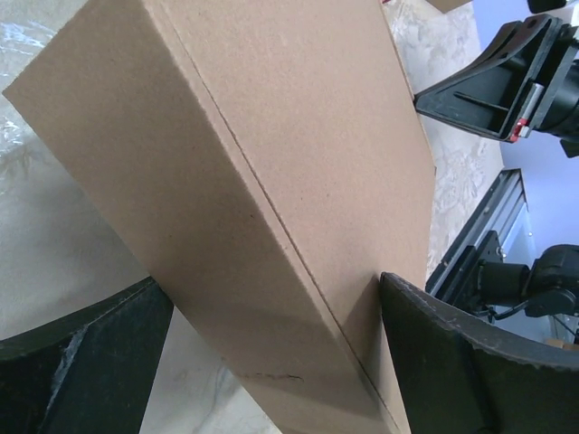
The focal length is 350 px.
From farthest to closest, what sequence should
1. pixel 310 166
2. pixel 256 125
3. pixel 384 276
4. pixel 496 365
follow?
pixel 384 276 → pixel 310 166 → pixel 256 125 → pixel 496 365

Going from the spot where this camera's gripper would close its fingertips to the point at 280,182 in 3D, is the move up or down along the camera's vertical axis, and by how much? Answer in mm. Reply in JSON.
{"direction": "up", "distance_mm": 35}

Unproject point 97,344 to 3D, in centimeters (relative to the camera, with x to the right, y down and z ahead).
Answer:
(-5.0, 3.1, 8.7)

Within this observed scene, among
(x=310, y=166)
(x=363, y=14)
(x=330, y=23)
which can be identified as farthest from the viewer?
(x=363, y=14)

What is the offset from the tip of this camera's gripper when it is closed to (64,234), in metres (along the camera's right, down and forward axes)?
(-0.109, -0.017, 0.030)

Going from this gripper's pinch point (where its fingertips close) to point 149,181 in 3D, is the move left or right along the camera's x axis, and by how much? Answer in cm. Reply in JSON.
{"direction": "left", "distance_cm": 3.1}

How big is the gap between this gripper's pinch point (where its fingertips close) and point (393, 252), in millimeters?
63

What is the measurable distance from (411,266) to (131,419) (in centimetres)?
15.3

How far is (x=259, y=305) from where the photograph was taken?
0.111 m

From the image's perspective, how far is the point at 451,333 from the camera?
0.271ft

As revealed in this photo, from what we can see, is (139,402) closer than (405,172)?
Yes

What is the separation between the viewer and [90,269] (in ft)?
0.609

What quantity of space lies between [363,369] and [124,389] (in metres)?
0.075

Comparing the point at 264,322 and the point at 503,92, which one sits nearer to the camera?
the point at 264,322

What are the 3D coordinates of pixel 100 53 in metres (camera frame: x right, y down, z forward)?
(-0.044, -0.037, 0.078)

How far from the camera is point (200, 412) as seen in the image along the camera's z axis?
228 millimetres

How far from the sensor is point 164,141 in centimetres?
8.7

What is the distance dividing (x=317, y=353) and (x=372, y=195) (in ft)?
0.261

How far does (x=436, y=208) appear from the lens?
0.459m

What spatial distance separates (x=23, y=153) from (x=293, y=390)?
16.5 centimetres

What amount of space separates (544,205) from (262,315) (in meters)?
0.769

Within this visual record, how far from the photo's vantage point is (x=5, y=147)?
163 millimetres

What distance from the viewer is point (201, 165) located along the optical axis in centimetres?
8.8

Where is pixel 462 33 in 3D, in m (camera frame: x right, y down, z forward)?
(0.251, -0.281, 0.524)

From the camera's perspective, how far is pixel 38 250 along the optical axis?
17.1 centimetres

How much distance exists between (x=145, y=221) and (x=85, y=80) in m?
0.040

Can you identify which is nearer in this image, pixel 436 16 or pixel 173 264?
pixel 173 264
